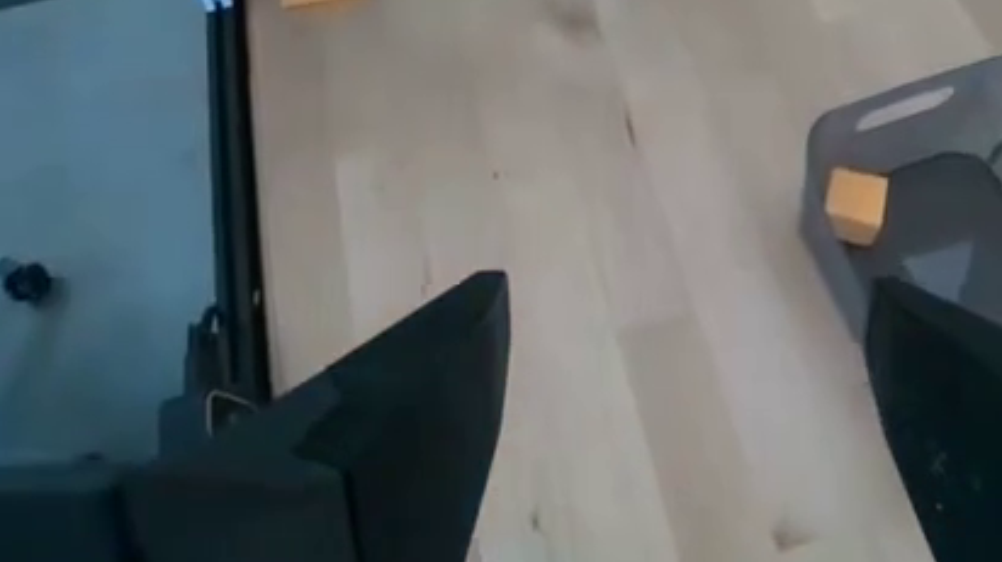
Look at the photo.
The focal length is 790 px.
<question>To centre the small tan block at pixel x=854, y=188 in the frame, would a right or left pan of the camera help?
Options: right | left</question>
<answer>right</answer>
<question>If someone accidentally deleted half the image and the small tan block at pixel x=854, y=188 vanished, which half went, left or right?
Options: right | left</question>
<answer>right</answer>
